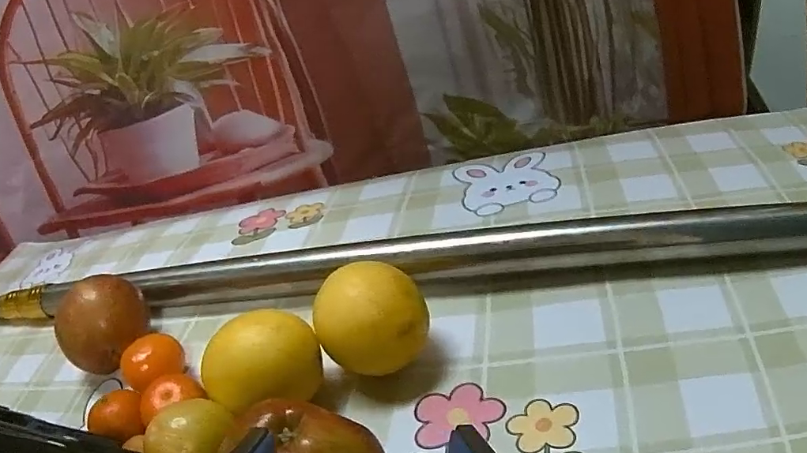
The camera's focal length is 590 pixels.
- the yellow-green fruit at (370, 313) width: 5 cm
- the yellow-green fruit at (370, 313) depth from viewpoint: 27 cm
